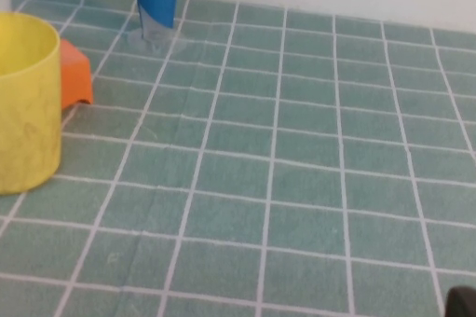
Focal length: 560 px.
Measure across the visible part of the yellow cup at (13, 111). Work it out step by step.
Physical span ≈ 10.6 cm
Edges: (13, 13), (13, 192)
Span in pixels = 192 − 13 = 179 px
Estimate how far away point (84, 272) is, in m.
0.303
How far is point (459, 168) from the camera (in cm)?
40.7
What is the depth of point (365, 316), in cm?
30.2
